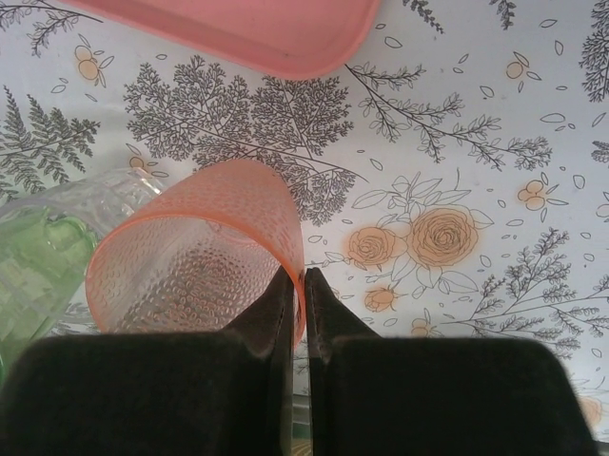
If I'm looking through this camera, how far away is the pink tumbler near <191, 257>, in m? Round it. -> I'd say 0.19 m.
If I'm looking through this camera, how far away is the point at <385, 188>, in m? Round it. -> I'd say 0.21 m.
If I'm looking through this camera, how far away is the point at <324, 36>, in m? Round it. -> I'd say 0.17 m.
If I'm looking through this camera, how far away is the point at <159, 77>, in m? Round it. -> I'd say 0.19 m.
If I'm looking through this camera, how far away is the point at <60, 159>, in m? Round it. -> I'd say 0.22 m.
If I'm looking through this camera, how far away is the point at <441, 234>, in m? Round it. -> I'd say 0.22 m.
